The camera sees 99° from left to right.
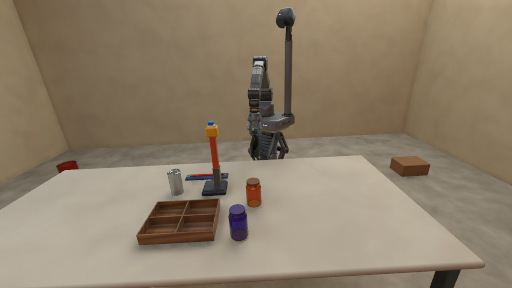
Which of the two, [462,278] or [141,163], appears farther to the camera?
[141,163]

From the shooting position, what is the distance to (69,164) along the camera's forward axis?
9.964 feet

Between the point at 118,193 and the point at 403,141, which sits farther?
the point at 403,141

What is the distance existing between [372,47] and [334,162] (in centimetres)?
315.7

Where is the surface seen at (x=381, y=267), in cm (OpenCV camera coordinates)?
(42.5, 41.8, 74.9)

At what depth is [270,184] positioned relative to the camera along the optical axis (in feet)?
4.136

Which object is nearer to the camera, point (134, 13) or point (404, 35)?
point (134, 13)

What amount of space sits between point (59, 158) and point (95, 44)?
2.027 m

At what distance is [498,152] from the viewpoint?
8.666ft

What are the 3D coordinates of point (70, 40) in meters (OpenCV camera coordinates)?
(-2.951, -1.647, 3.522)

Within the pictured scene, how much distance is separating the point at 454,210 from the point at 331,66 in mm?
2640

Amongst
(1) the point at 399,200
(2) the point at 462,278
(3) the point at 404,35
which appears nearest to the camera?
(1) the point at 399,200

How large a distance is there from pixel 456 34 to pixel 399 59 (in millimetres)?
777

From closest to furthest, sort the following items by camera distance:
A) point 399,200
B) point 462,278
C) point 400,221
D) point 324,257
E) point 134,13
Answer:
point 324,257 < point 400,221 < point 399,200 < point 462,278 < point 134,13

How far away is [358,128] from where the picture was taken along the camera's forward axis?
13.838 feet

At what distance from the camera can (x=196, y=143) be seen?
13.821ft

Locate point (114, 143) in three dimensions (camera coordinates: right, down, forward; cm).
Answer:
(-266.7, -0.9, 417.1)

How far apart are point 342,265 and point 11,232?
1.396 m

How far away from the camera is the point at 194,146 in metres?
4.071

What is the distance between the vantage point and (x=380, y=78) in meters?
3.891

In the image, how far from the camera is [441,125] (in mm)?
3416

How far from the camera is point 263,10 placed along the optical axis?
11.337ft

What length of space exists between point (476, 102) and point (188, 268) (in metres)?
3.863
